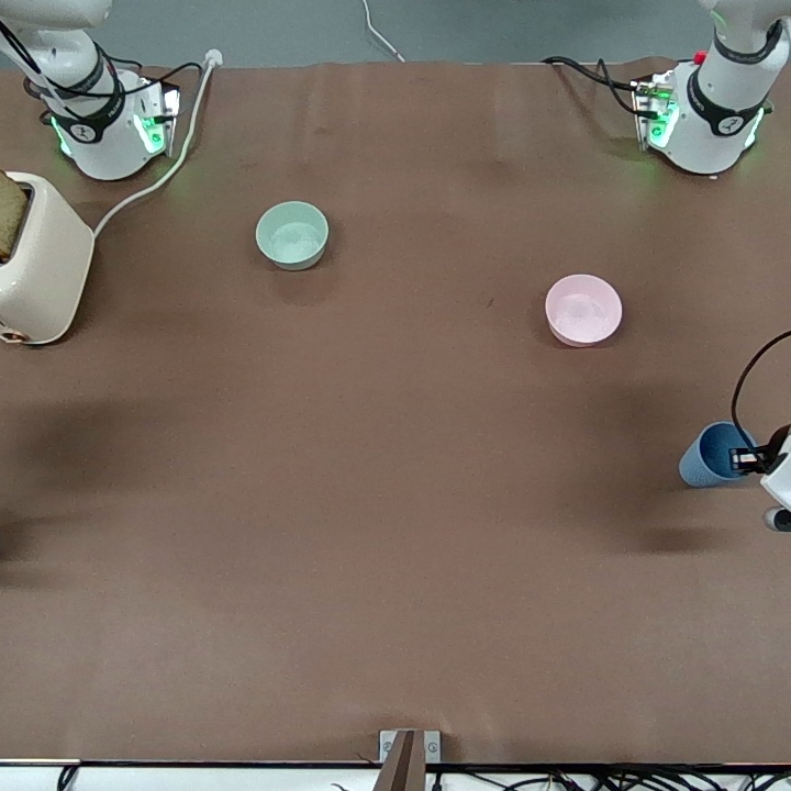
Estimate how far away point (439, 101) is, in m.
1.337
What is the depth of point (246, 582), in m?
1.049
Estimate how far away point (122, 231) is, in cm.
126.7
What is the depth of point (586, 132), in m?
1.318
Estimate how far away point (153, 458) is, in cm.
112.2
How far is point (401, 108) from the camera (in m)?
1.330
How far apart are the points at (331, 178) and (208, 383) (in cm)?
42.8
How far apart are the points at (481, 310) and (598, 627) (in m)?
0.518
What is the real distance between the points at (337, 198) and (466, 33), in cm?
154.2
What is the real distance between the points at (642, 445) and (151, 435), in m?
0.761
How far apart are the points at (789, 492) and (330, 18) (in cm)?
235.6
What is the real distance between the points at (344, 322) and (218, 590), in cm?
45.9
